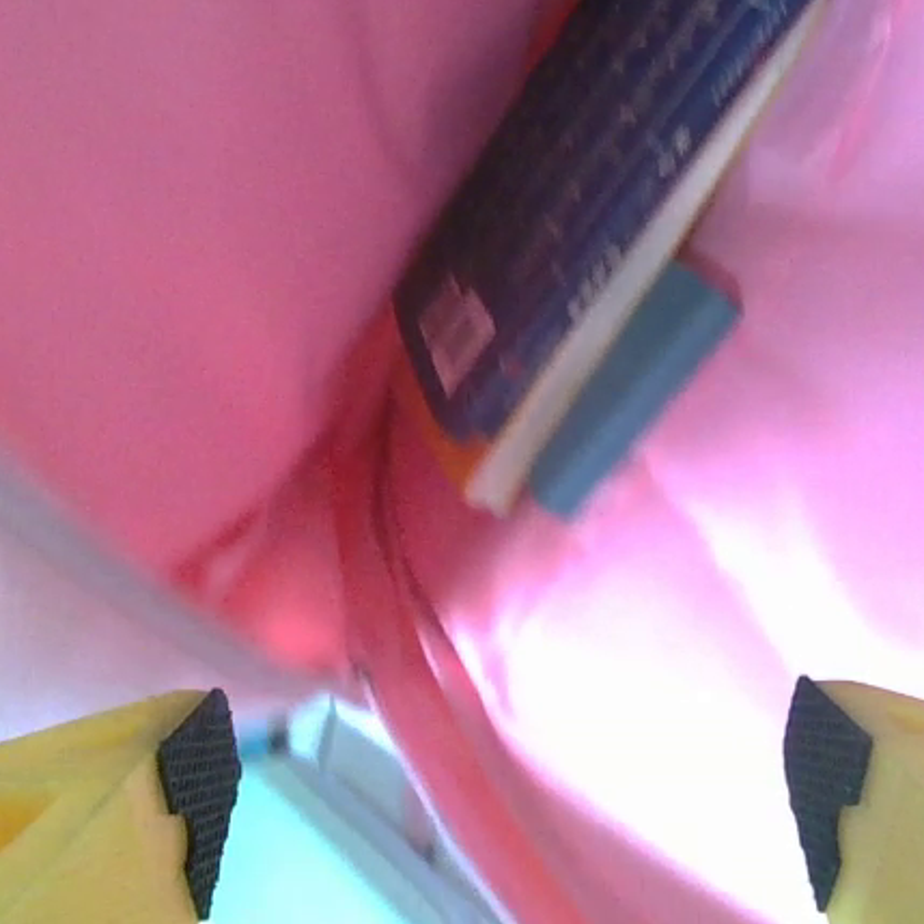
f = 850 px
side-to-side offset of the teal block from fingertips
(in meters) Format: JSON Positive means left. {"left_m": -0.041}
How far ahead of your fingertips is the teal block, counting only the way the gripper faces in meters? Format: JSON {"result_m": 0.171}
